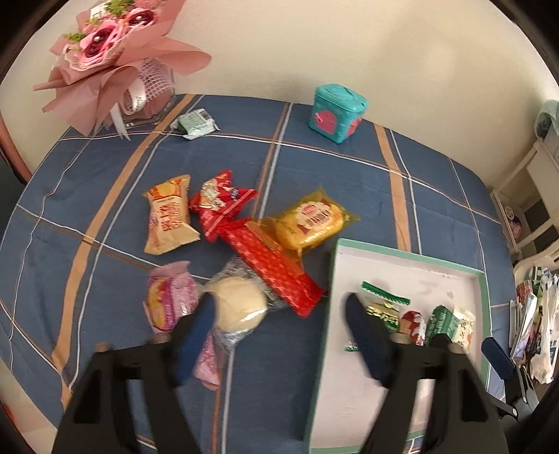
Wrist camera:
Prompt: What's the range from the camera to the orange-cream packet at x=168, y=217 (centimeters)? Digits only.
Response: 20

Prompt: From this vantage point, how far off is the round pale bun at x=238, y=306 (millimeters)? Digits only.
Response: 167

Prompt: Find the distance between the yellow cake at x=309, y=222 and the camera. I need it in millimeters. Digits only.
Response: 207

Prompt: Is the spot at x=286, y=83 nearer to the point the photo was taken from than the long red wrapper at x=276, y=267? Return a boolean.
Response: false

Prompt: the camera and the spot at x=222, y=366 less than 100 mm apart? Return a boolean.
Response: false

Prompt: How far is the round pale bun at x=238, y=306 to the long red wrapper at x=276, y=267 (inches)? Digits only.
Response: 2

